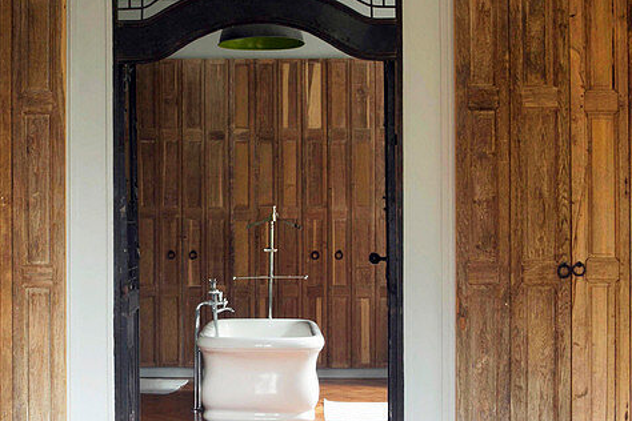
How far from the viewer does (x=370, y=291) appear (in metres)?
8.15

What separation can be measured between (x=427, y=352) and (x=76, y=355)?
1.75 metres

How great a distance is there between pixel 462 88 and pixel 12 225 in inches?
92.0

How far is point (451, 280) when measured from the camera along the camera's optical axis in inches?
189

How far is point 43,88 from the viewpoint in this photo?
4.65 m

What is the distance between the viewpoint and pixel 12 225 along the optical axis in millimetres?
4627

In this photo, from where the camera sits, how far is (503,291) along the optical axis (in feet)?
15.8

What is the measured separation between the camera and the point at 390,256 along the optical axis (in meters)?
4.94

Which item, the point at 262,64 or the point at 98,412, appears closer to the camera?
the point at 98,412

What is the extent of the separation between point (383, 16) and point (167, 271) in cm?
375

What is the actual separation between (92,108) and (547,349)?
2554mm

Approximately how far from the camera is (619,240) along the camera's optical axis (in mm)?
4869

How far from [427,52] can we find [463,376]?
162 centimetres

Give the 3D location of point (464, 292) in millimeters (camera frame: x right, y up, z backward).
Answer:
(726, -407, -4795)

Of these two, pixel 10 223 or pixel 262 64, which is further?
pixel 262 64

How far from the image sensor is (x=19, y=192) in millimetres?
4630

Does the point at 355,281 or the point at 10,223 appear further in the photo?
the point at 355,281

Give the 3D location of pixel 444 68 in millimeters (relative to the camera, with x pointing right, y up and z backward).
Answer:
(631, 705, -4834)

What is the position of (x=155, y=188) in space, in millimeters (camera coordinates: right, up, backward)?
(-1370, 187, -8001)

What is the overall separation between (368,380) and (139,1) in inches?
165

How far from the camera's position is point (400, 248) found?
15.8ft
